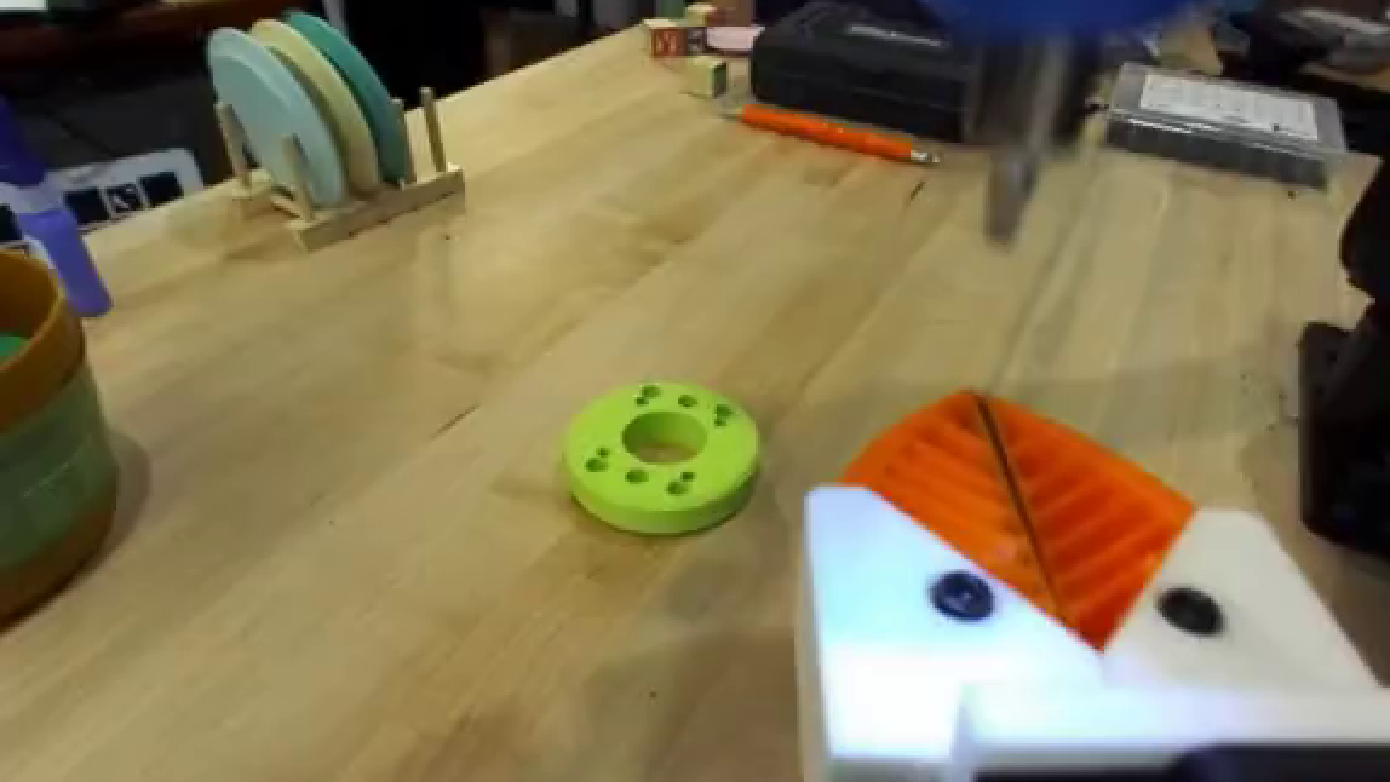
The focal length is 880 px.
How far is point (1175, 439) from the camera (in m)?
0.46
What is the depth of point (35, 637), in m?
0.32
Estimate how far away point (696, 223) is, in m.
0.63
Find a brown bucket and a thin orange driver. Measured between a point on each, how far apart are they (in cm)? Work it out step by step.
Brown bucket: at (37, 437), depth ≈ 30.8 cm
Thin orange driver: at (834, 136), depth ≈ 75.6 cm
Offset across the image ≈ 38.5 cm
Depth offset = 75.6 - 30.8 = 44.8 cm
Distance = √(offset across the image² + depth offset²) = √(38.5² + 44.8²) = 59.1 cm
